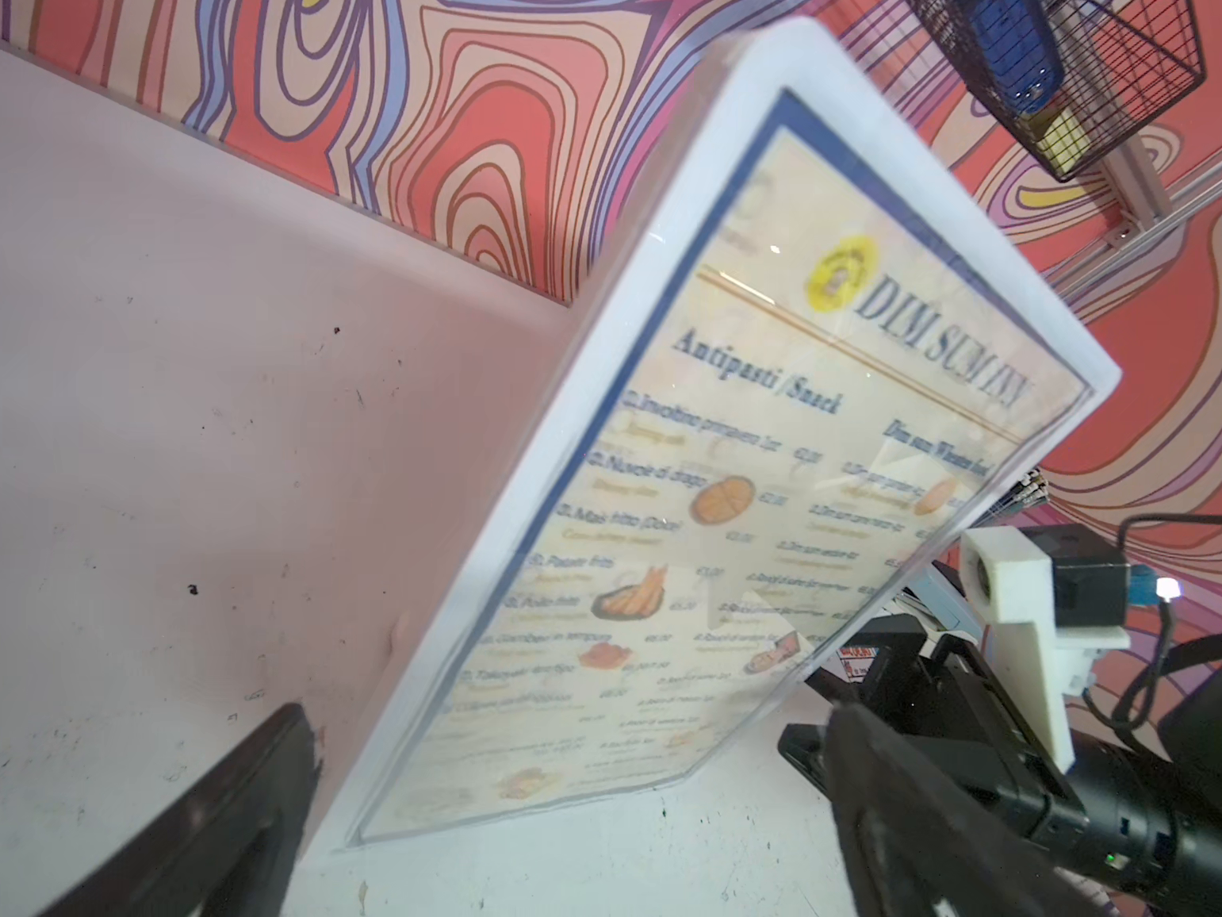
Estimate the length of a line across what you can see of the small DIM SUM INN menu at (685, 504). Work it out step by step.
Real span ≈ 27.2 cm
Edges: (367, 823), (944, 246)
Apparent span = √((944 − 367)² + (823 − 246)²) = 816 px
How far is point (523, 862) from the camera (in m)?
0.268
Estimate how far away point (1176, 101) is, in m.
0.380
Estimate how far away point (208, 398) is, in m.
0.310
